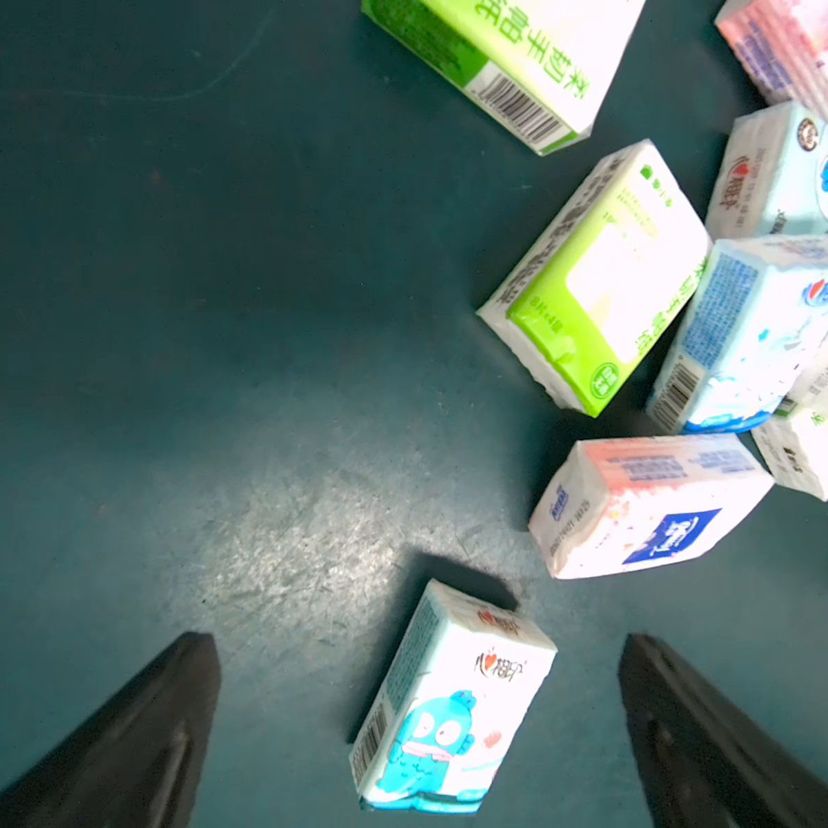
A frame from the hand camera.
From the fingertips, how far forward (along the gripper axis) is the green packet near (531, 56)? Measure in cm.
9.5
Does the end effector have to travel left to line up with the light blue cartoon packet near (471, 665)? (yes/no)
No.
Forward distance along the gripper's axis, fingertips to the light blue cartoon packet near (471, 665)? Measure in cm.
4.4
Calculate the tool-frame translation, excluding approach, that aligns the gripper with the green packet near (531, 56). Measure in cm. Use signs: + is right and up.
(+3.1, +11.1)
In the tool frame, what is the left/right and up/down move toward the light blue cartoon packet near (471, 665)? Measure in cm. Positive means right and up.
(+1.7, -6.3)
